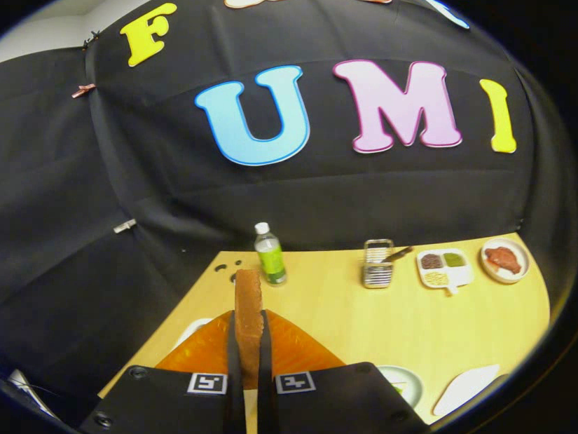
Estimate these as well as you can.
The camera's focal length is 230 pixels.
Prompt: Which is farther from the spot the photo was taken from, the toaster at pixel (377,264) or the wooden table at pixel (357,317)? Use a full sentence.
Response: Checking the toaster at pixel (377,264) against the wooden table at pixel (357,317), the farther from the camera turns out to be the toaster.

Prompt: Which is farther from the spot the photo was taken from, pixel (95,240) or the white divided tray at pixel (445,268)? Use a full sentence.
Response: Checking pixel (95,240) against the white divided tray at pixel (445,268), the farther from the camera turns out to be pixel (95,240).

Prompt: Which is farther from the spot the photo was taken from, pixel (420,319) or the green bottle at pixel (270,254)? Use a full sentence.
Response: Checking pixel (420,319) against the green bottle at pixel (270,254), the farther from the camera turns out to be the green bottle at pixel (270,254).

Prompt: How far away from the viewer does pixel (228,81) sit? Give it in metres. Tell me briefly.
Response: Looking through the camera, pixel (228,81) is about 0.547 m away.

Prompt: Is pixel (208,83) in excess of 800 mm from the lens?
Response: No

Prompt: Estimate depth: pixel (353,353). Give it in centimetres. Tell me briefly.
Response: Measured from the camera, pixel (353,353) is 37.1 cm away.

